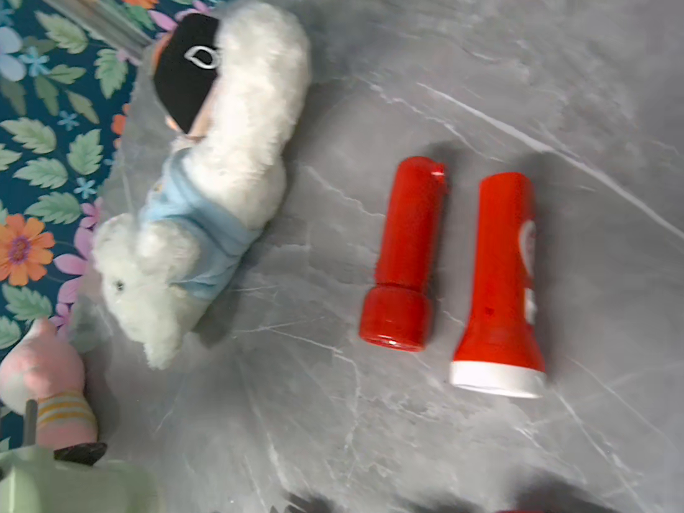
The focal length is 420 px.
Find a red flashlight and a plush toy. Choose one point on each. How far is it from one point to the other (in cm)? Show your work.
Red flashlight: pixel (499, 364), depth ≈ 20.8 cm
Plush toy: pixel (229, 77), depth ≈ 29.0 cm
Difference in the image plane ≈ 23.2 cm
Depth difference = 29.0 - 20.8 = 8.2 cm
Distance = √(difference in the image plane² + depth difference²) = √(23.2² + 8.2²) = 24.6 cm
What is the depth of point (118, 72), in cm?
74.4
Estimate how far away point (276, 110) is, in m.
0.299
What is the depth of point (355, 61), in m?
0.389
